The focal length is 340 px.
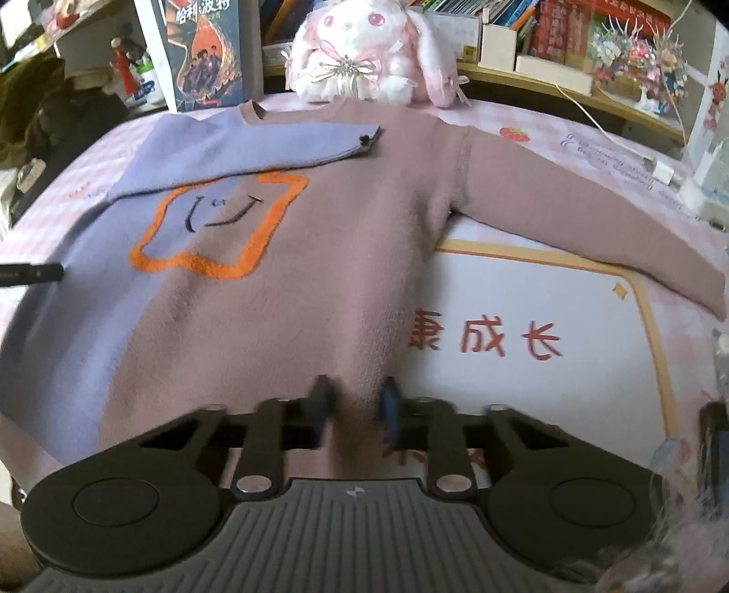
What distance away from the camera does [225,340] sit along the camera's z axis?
7.16 inches

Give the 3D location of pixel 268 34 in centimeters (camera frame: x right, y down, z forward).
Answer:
(-14.6, -45.8, 43.1)

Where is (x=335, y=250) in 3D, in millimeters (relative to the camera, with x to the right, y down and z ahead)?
(-12, -35, 218)

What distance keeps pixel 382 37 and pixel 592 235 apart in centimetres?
30.9

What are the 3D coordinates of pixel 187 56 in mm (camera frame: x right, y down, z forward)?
(-268, -401, 392)

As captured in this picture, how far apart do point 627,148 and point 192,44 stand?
66.6cm

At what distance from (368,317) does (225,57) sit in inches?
18.57

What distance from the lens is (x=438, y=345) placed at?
18.2cm

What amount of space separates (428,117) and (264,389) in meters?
0.314

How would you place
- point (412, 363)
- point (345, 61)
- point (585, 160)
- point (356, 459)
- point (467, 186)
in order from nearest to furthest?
point (356, 459) → point (412, 363) → point (467, 186) → point (585, 160) → point (345, 61)

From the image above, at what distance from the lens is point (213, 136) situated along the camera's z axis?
1.121 feet

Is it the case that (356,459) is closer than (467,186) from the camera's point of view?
Yes

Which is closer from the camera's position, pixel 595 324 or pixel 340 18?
pixel 595 324

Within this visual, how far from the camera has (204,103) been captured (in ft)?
1.459

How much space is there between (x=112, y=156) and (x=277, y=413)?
56.6 centimetres

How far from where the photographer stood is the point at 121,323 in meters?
0.194

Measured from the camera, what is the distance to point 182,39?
0.372 metres

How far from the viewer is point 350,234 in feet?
0.743

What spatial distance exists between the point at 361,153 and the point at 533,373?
0.232 m

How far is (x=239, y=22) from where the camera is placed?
0.335 meters

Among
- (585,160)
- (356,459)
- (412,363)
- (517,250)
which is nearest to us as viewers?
(356,459)

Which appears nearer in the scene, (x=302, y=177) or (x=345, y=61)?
(x=302, y=177)

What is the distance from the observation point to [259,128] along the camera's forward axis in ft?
1.086
